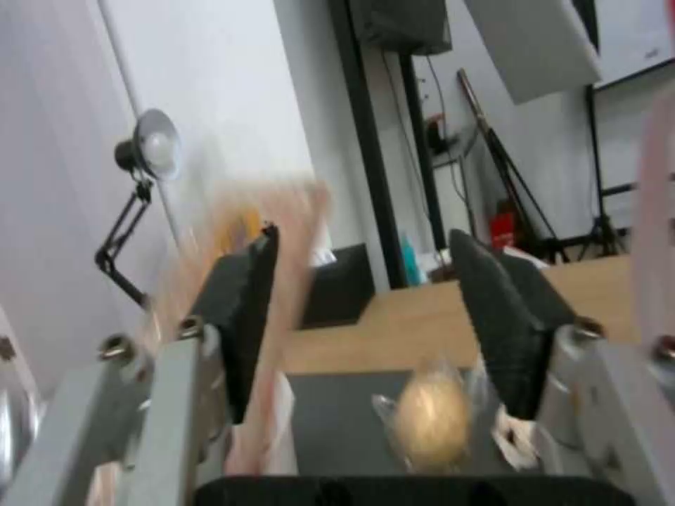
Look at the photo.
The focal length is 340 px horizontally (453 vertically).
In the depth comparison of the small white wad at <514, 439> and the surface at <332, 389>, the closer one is the small white wad at <514, 439>.
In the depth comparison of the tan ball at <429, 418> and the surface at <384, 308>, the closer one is the tan ball at <429, 418>.
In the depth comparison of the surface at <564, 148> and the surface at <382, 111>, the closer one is the surface at <382, 111>.
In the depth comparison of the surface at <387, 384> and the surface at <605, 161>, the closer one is the surface at <387, 384>.
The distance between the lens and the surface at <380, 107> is 1152 mm.
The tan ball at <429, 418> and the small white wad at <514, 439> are 81 mm apart.
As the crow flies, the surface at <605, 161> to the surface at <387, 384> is 2659 mm.
